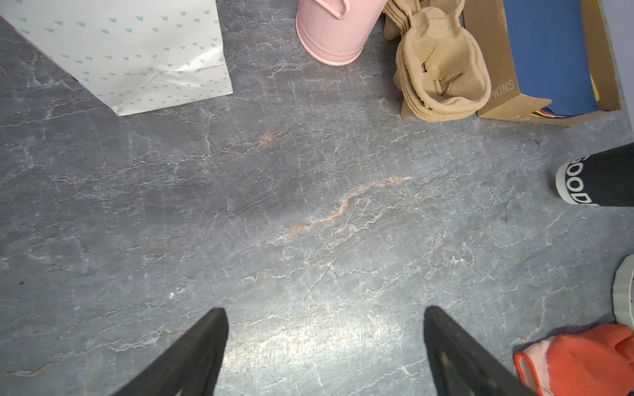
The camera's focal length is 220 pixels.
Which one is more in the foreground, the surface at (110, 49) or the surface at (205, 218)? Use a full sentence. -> Comparing the surface at (110, 49) with the surface at (205, 218), the nearer to the camera is the surface at (110, 49).
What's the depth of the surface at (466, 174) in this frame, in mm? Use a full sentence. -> From the viewpoint of this photo, the surface at (466, 174) is 313 mm away.
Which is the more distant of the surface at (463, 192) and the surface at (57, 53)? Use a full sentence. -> Checking the surface at (463, 192) against the surface at (57, 53), the farther from the camera turns out to be the surface at (463, 192).
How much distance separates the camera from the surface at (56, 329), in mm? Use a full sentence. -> In this image, the depth of the surface at (56, 329) is roughly 189 mm.
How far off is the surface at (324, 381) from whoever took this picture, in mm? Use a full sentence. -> The estimated depth of the surface at (324, 381) from the camera is 234 mm.
